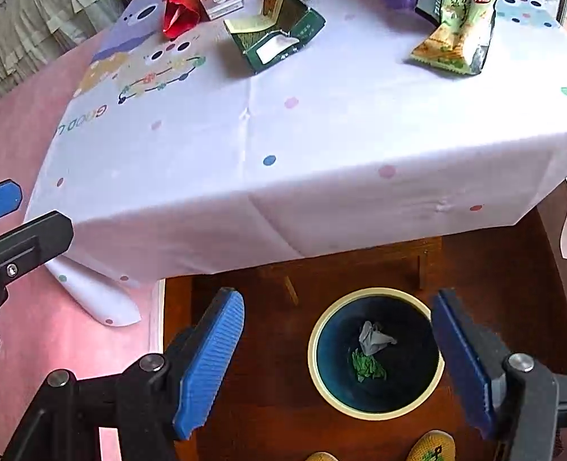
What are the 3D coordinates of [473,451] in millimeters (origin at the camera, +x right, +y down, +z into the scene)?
(451, 584, 660)

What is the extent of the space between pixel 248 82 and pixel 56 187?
11.44 inches

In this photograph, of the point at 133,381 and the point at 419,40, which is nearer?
the point at 133,381

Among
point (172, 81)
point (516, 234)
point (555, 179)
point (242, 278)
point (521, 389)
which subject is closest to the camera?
point (521, 389)

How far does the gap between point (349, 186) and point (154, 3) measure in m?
0.608

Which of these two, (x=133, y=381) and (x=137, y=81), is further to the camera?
(x=137, y=81)

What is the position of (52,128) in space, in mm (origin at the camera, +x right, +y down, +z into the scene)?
(-651, -255, 775)

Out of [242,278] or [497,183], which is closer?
[497,183]

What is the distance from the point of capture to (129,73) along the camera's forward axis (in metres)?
0.446

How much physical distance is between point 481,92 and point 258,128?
20.4 centimetres

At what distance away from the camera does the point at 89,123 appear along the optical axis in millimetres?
426

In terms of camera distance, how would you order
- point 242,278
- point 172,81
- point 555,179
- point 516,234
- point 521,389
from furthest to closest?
1. point 242,278
2. point 516,234
3. point 172,81
4. point 555,179
5. point 521,389

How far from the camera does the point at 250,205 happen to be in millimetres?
296

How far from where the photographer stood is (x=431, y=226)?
0.342 meters

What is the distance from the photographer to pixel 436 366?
57.4 cm

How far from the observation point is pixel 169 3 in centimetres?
42.5

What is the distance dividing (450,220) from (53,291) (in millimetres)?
623

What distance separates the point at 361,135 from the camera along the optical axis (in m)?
0.268

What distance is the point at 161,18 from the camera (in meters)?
0.505

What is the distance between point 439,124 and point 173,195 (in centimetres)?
23.9

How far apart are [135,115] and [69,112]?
0.655ft

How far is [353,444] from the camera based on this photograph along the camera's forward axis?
77.2 centimetres

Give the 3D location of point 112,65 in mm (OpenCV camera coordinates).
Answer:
(-298, -262, 486)
